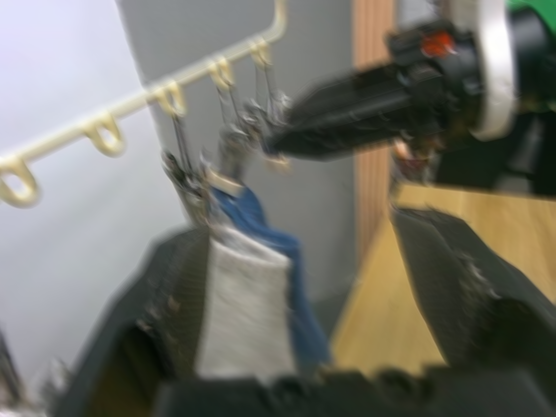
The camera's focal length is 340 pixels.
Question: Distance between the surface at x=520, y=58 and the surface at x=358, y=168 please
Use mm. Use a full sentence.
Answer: From the surface at x=520, y=58 to the surface at x=358, y=168 it is 381 mm.

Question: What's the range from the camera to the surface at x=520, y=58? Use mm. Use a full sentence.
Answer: The surface at x=520, y=58 lies at roughly 141 mm from the camera.

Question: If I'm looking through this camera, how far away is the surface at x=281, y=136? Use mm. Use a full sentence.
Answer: Along the camera's viewing axis, the surface at x=281, y=136 is 175 mm out.

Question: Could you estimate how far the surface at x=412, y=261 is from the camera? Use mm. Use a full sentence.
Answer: The camera is separated from the surface at x=412, y=261 by 96 mm.

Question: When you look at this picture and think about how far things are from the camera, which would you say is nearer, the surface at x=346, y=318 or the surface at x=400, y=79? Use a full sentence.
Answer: Between the surface at x=346, y=318 and the surface at x=400, y=79, the one that comes first in depth is the surface at x=400, y=79.

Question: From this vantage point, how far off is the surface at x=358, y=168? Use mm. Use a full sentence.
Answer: The distance from the camera to the surface at x=358, y=168 is 522 mm.

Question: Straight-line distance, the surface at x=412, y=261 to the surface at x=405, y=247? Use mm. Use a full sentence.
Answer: distance from the surface at x=412, y=261 to the surface at x=405, y=247 is roughly 7 mm

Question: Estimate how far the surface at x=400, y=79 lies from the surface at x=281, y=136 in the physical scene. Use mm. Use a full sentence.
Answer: A straight line from the surface at x=281, y=136 to the surface at x=400, y=79 would be 62 mm long.

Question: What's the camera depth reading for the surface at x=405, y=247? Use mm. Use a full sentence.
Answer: Measured from the camera, the surface at x=405, y=247 is 102 mm away.

